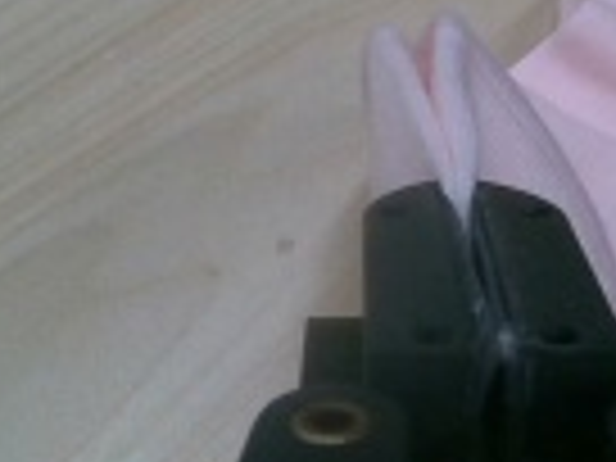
From the lens, the spot at pixel 33,133 is about 197 millimetres away.
The spot at pixel 33,133 lies at a distance from the spot at pixel 61,187 of about 13 millimetres.
From the viewpoint of this photo, the spot at pixel 197,373 is 181 millimetres away.
Judging by eye, the spot at pixel 147,233 is 190 millimetres from the camera.
A straight line from the spot at pixel 147,233 to the spot at pixel 341,47 would be 59 millimetres long.
From the camera's viewpoint, the closer of the spot at pixel 106,351 and the spot at pixel 341,47 is the spot at pixel 106,351.
